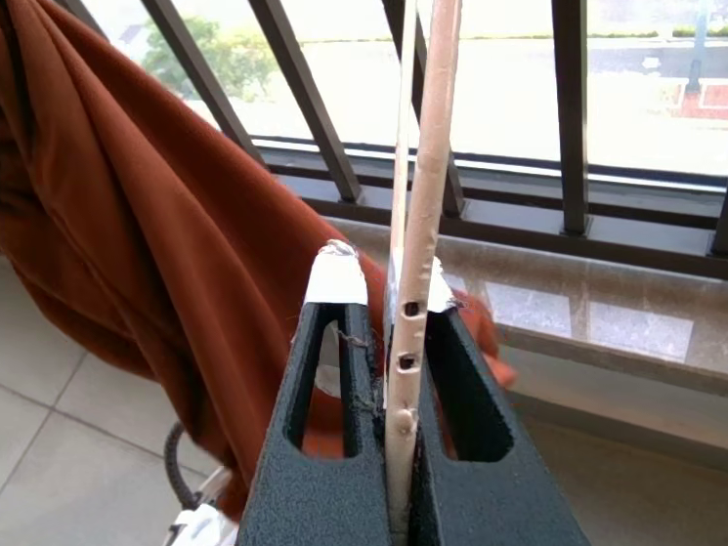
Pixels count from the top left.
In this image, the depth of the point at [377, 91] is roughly 64.8 cm.
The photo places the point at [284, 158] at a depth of 79.3 cm.
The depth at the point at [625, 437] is 79.3 cm.
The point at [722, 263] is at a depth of 55.8 cm.
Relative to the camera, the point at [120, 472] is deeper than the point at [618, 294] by 38.5 cm.
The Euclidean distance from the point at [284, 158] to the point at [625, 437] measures 54.4 cm.
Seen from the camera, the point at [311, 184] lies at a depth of 76.2 cm.
